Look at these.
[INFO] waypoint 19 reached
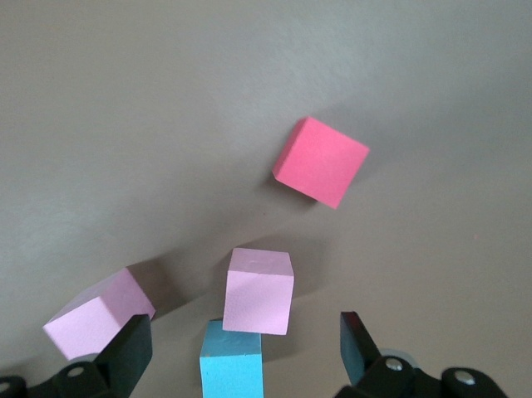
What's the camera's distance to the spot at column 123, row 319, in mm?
302 millimetres
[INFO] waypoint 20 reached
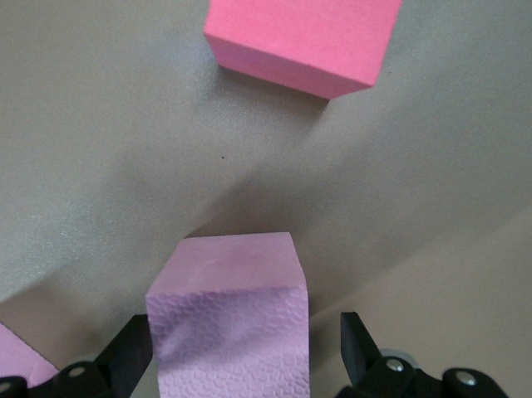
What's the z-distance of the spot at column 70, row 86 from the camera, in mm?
155 millimetres
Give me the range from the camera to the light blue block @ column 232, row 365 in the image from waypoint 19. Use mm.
303 millimetres
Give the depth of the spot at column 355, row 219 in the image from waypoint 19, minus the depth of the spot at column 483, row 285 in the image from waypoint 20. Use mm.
150 millimetres
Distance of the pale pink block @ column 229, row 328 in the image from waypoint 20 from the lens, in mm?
117 millimetres
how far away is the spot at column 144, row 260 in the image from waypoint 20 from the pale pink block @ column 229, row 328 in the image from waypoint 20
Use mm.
81 millimetres
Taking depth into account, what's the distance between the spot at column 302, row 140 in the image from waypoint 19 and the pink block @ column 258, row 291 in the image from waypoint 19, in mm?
138 millimetres
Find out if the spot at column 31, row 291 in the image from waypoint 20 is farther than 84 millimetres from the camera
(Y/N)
Y
